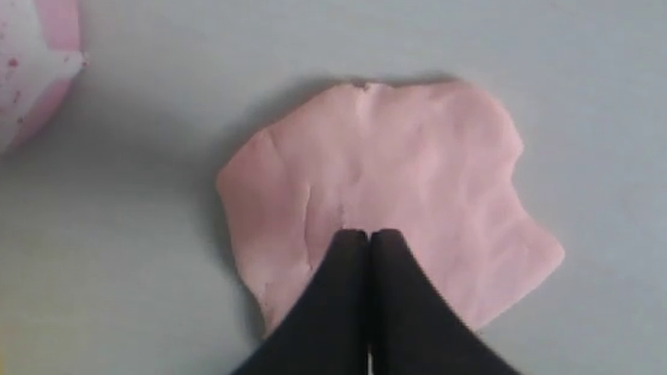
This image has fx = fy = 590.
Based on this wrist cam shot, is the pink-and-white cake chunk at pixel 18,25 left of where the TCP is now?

Yes

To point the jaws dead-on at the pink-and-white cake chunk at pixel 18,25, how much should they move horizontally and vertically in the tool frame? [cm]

Left: 6.8 cm, up: 4.8 cm

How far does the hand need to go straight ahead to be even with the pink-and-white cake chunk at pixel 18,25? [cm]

1.4 cm

